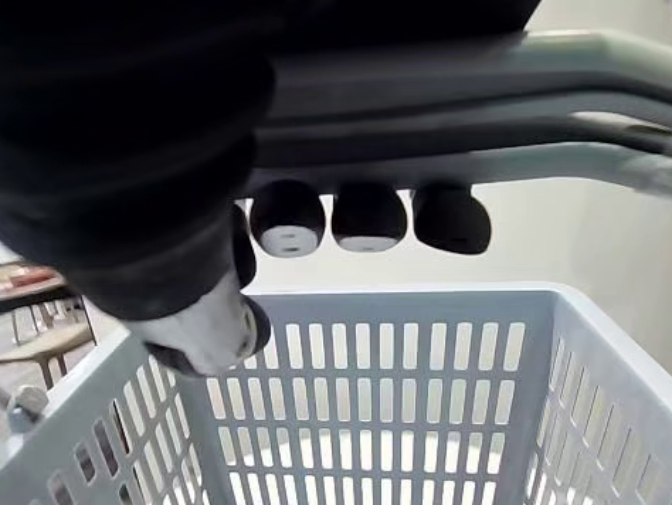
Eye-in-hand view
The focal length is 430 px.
(1) dist the point at <301, 224> to the point at <148, 336>? Use mm.
Solution: 47 millimetres
(2) Give me the range from the camera to the point at <409, 363>. Use mm.
Solution: 292 millimetres
(3) Give the depth of the point at <126, 369> relative to the camera. Use mm.
Solution: 246 millimetres
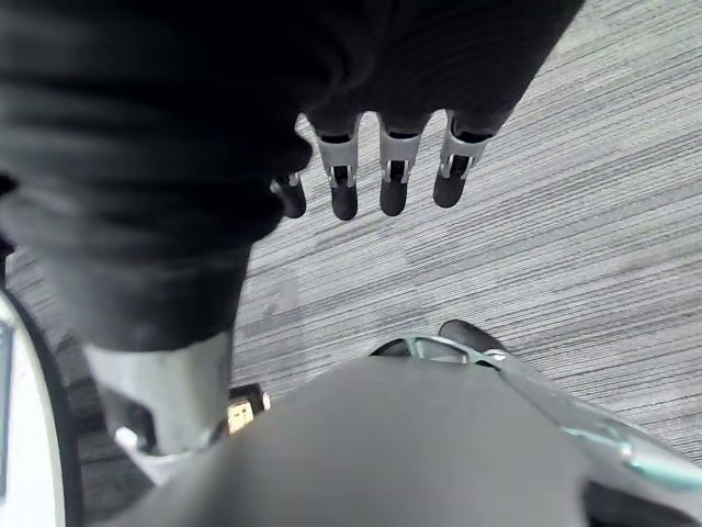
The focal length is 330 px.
(4) dist the point at <250, 350> to the point at <451, 161>? Use mm.
Solution: 660 millimetres
(5) Give me the range from the camera to the point at <451, 161>. Use mm.
Solution: 146 millimetres
(6) Give the depth of the point at <325, 310> relative to the camera. Use mm.
Solution: 696 millimetres
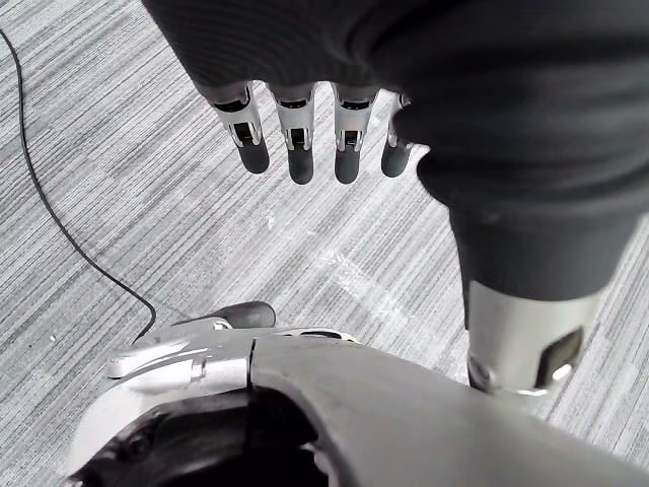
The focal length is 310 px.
(7) dist the point at <533, 186> to the point at <300, 133>? Use mm.
Solution: 132 millimetres
(8) Give me the range from the camera to the point at <533, 186>. Use mm.
Solution: 56 millimetres
(9) Give the depth of the point at <34, 419> relative to the camera. Use mm.
Solution: 483 millimetres
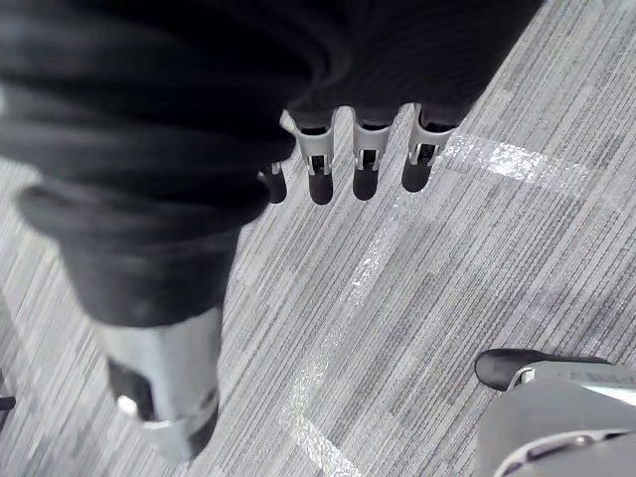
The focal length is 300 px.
(10) dist the point at <592, 402> to the point at <487, 453>? Use mm.
Solution: 72 millimetres
(11) Give me the range from the camera to the point at <478, 171>. Use mm.
Solution: 549 millimetres
(12) Give the depth of the point at <592, 402> relative to the camera. Use mm.
Solution: 182 millimetres
